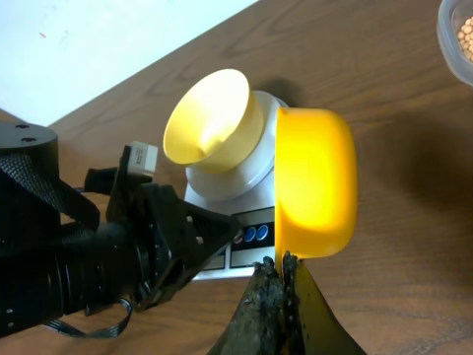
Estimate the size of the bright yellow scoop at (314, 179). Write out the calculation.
Actual size ≈ 5.5 cm
Edges: (314, 109), (316, 256)
Apparent size = √((316 − 314)² + (256 − 109)²) = 147 px
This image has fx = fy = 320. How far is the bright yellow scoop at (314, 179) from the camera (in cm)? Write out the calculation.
Distance from the camera = focal length × actual size ÷ apparent size = 320 × 5.5 ÷ 147 = 12.0 cm
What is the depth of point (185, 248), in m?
0.217
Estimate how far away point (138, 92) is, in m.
0.672
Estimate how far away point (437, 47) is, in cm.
32.1
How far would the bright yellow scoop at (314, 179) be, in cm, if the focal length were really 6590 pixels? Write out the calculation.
Distance from the camera = focal length × actual size ÷ apparent size = 6590 × 5.5 ÷ 147 = 246.6 cm
